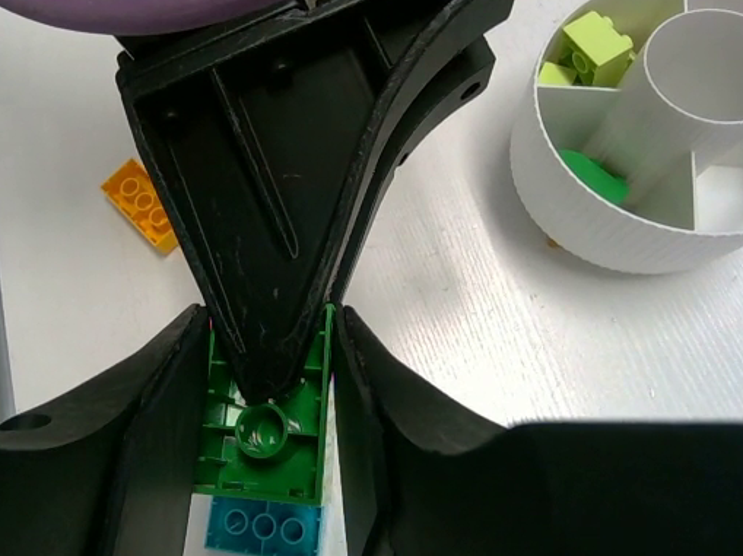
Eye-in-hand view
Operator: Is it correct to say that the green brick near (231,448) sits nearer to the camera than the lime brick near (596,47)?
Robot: yes
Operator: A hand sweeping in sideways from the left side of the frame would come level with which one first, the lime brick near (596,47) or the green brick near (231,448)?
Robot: the green brick
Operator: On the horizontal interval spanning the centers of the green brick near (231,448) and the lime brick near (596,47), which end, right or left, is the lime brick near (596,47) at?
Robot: right
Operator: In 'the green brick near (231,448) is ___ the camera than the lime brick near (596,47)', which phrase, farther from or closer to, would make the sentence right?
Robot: closer to
